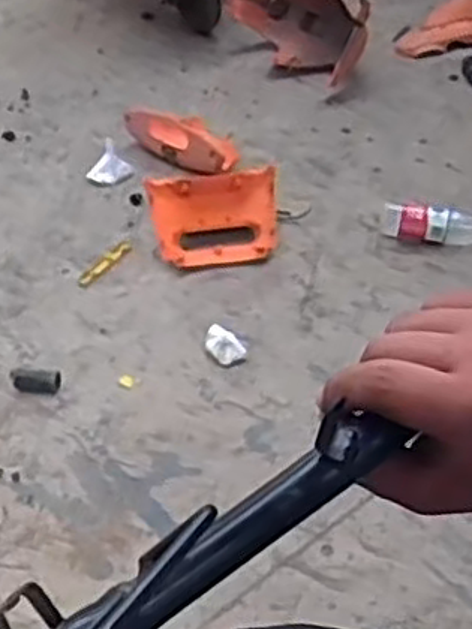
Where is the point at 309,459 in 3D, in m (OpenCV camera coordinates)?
(0.031, 0.060, 0.392)

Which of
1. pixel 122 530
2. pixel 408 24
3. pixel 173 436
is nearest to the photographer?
pixel 122 530

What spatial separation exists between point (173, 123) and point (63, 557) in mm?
1096

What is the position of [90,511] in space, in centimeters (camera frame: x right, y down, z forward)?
(-20.8, 28.3, 134.8)

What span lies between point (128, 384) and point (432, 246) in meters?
0.635

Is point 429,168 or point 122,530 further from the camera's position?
point 429,168

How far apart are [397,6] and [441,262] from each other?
3.834 ft

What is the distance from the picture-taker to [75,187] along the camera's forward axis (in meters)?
2.049

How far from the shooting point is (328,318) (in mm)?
1661

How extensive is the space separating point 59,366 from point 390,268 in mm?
628

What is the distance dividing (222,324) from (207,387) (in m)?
0.157

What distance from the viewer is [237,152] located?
2.106 m

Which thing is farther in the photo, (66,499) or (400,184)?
(400,184)

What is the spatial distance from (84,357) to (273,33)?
4.144 ft

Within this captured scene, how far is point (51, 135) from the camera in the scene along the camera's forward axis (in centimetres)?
223.3

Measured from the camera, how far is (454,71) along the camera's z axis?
241.0cm

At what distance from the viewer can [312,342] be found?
1.597 metres

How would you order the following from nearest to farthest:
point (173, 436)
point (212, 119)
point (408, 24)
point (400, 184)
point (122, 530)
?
1. point (122, 530)
2. point (173, 436)
3. point (400, 184)
4. point (212, 119)
5. point (408, 24)

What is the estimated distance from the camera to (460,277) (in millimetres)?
1769

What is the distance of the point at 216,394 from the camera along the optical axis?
1524mm

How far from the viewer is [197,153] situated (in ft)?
6.752

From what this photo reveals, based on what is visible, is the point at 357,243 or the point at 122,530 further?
the point at 357,243

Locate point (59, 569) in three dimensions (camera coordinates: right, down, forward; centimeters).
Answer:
(-23.9, 34.5, 126.3)
